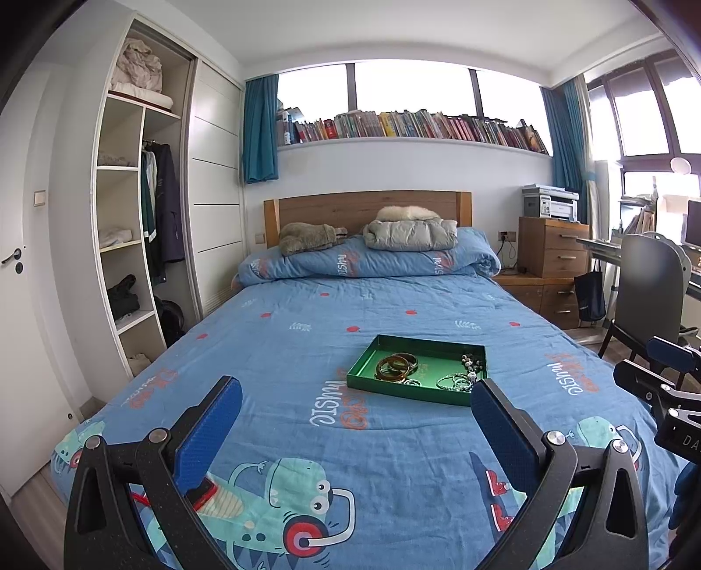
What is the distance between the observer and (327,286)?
4.561 ft

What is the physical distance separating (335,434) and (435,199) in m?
1.790

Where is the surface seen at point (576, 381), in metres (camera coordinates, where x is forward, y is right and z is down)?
(0.472, 0.533, 0.201)

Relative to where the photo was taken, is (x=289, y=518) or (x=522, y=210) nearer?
(x=289, y=518)

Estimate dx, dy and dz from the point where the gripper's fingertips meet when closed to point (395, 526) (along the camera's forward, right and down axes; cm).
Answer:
(13.1, 5.2, 26.9)

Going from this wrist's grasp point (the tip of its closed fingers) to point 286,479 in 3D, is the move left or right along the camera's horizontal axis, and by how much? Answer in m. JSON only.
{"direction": "left", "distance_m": 0.110}

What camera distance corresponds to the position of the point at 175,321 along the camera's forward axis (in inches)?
54.75

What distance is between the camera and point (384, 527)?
0.861 ft

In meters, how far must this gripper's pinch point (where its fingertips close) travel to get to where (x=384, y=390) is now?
0.437

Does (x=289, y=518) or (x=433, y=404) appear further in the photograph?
(x=433, y=404)

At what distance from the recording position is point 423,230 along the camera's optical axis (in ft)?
4.858

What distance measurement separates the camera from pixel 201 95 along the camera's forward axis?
45.75 inches

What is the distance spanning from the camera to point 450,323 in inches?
34.87

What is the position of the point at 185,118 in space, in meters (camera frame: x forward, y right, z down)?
(1.107, -1.037, -1.086)

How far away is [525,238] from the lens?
1780mm

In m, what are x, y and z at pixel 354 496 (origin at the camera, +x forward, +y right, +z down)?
(0.315, -0.003, 0.286)

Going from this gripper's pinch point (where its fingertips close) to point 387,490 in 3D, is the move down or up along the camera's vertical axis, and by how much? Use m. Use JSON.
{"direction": "down", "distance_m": 0.244}

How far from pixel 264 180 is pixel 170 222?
90.8 cm

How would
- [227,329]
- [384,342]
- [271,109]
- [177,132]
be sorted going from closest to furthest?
[384,342], [227,329], [177,132], [271,109]

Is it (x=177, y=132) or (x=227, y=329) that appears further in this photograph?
(x=177, y=132)

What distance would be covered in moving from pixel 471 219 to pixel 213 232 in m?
1.826

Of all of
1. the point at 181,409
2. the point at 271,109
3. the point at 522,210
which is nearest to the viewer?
the point at 181,409

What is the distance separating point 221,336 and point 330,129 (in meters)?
1.744

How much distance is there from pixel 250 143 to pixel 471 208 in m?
1.766

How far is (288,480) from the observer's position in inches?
13.41

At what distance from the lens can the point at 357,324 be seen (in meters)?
0.909

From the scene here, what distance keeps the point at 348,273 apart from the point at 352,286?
15.9cm
